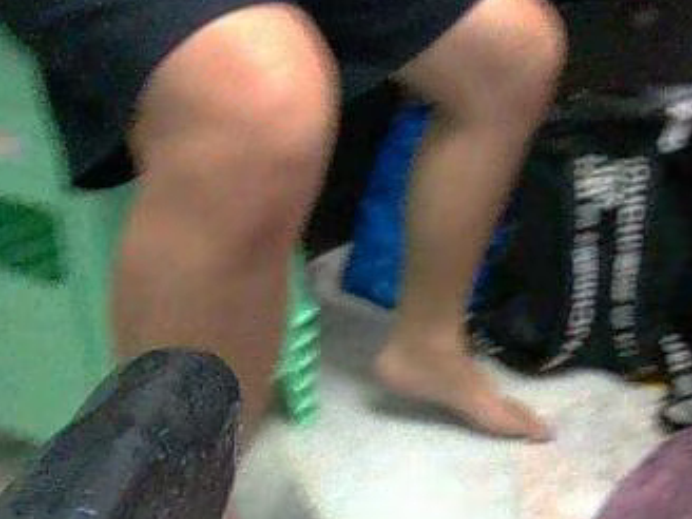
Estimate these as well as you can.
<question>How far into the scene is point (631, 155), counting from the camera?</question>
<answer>about 43.1 in</answer>
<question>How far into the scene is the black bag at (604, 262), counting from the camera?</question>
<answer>about 44.3 in</answer>
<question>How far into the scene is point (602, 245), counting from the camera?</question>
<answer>about 44.2 in</answer>
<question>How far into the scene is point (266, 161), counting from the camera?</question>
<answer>about 21.6 in</answer>
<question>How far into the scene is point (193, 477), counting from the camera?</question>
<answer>about 3.3 in</answer>
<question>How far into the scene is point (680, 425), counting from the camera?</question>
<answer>about 41.5 in</answer>
